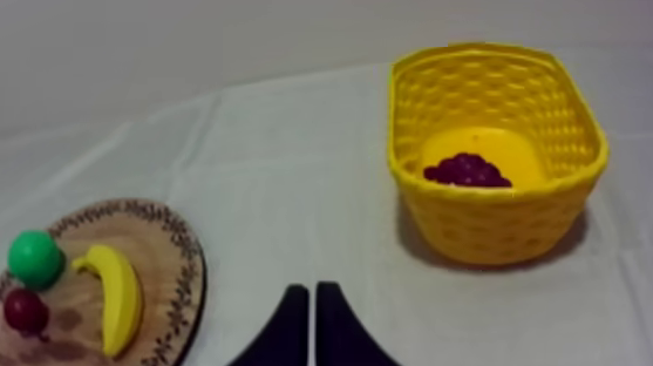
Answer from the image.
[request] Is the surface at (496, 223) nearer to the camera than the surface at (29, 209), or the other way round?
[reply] The surface at (496, 223).
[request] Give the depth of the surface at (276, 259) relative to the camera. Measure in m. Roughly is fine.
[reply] 0.42 metres.
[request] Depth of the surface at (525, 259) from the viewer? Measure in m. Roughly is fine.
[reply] 0.37 metres.
